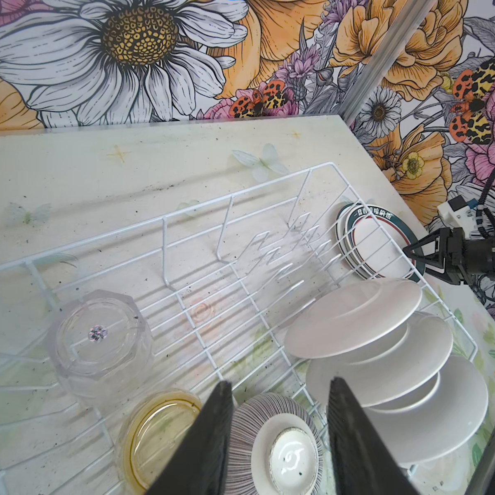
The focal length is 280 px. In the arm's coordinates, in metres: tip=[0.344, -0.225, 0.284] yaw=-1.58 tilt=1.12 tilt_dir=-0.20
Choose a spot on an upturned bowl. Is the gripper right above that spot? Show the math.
Upturned bowl: pixel (291, 458)
Spot straight below the gripper: (183, 435)
Offset right in the picture ≈ 0.089 m
Offset up in the picture ≈ -0.019 m
Picture right, in the arm's axes = (cos(yaw), sin(yaw)) = (cos(-1.58), sin(-1.58)) = (-0.009, -1.000)
Picture up, in the arm's axes = (-sin(yaw), cos(yaw)) = (1.000, -0.009)
Move = offset right * picture right + offset up * picture up = 0.089 * (-0.009, -1.000) + (-0.019) * (1.000, -0.009) = (-0.020, -0.089) m
Goal = tip + move = (0.344, -0.225) + (-0.020, -0.089) = (0.324, -0.314) m
Length of the move = sqrt((-0.020)^2 + (-0.089)^2) = 0.091 m
Lined up (within 0.02 m)? 0.091 >= 0.02, so no
